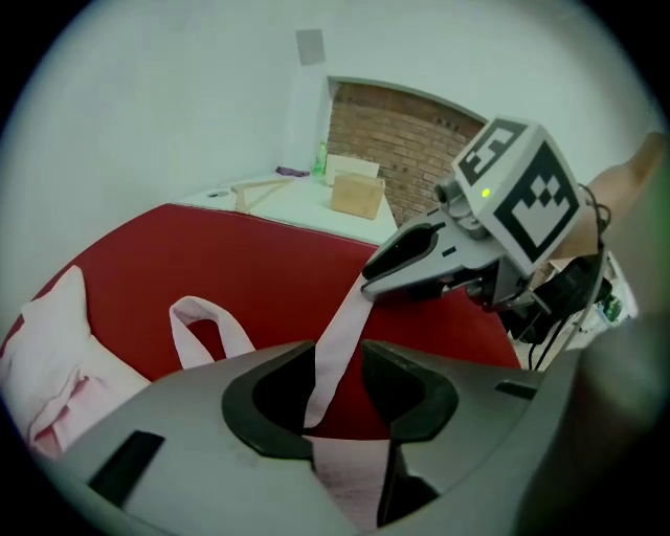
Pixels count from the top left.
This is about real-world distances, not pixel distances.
1. I want to know how far point (351, 250) is from point (299, 165). A rough figure will do.
It's about 35 inches.
2. Which sits further from the lens, point (361, 121) or point (202, 225)?
Farther: point (361, 121)
3. Tell me the distance from the viewpoint to point (318, 314). A rough figure will do.
Around 6 inches.
4. Estimate the distance that separates point (318, 314) and point (312, 129). A rough figure will do.
42 inches
5. Report the point-to-point distance between point (202, 225) and point (361, 121). A rough figure will do.
About 45 inches apart.
6. How far into the scene is point (299, 165), counting from the camera? A rough figure will do.
Point (299, 165) sits about 34 inches away.
7. Is point (312, 129) out past 70 inches from the camera? True or false?
false
8. Which one is closer to the lens, point (351, 250) or point (371, 126), in this image?
I'd say point (351, 250).
